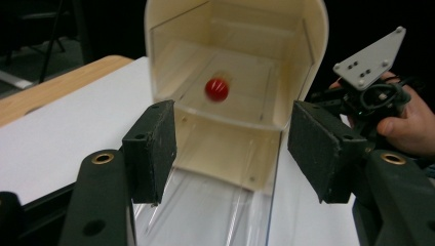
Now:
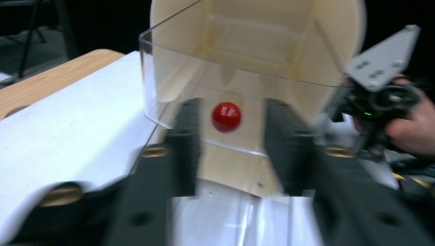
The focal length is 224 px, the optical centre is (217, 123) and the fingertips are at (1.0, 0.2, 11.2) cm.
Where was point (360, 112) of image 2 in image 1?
[354, 112]
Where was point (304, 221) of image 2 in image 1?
[290, 214]
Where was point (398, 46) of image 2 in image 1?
[388, 47]
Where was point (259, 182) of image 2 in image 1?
[251, 177]
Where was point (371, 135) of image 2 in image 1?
[365, 134]
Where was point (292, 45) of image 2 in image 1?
[285, 43]
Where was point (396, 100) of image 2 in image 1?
[385, 98]
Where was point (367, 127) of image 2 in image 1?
[361, 126]
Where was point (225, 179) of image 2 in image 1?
[218, 172]
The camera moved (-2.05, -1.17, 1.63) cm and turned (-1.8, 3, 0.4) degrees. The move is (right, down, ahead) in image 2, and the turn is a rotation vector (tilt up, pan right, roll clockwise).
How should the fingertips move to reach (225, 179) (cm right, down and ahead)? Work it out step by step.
Match in image 1: (218, 172)
Lens distortion: small
Corrected for the turn = (218, 172) rotated by (1.8, -3, -0.4) degrees = (207, 165)
Shift in x = 207 - 225 = -18 px
Pixels from centre = 207 - 217 = -10 px
Depth = (focal length * move right - pixels from centre * move ahead) / shift = (224 * (-2.05) - (-10) * 1.63) / (-18) = (-459.2 - (-16.3)) / (-18) = -442.9 / (-18) = 24.6 cm
Right of the camera: about 0.8 cm
Down from the camera: about 6.3 cm
From the fingertips = (right, down, depth) - fingertips = (0.8, 6.3, 24.6) - (1.0, 0.2, 11.2) = (-0.2, 6.1, 13.4) cm
Is that point where the fingertips would close? no
